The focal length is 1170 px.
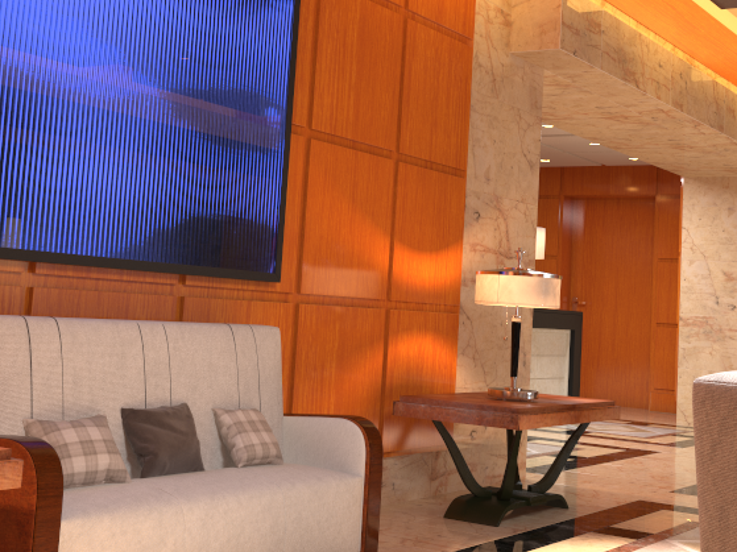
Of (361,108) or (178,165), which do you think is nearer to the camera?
(178,165)

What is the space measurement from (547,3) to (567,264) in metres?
8.46

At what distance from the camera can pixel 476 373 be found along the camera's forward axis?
7200mm

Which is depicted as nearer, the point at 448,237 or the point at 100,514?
the point at 100,514

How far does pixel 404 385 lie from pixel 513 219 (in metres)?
1.66

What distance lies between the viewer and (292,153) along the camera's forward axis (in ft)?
18.1

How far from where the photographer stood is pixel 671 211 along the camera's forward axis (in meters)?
14.5

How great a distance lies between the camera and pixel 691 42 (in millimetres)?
10339

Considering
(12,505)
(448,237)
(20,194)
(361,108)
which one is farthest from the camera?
(448,237)

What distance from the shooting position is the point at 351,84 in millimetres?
5911

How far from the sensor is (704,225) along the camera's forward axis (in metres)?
12.9

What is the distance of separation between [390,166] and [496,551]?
2.07 metres

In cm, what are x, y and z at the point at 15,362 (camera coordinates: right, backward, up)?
(-116, -390, -28)

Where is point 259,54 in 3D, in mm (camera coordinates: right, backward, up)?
(-494, -5214, 999)

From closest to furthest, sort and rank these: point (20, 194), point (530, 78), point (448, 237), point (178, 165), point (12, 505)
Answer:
1. point (12, 505)
2. point (20, 194)
3. point (178, 165)
4. point (448, 237)
5. point (530, 78)

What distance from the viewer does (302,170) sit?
5601mm

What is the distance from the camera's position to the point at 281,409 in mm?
5054

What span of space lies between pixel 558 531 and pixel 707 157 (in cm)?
653

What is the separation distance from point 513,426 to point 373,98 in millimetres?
1826

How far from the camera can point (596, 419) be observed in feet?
21.0

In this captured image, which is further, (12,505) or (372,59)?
(372,59)

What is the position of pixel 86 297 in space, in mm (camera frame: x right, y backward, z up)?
(-1078, -4514, -77)

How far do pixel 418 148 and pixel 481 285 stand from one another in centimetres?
88
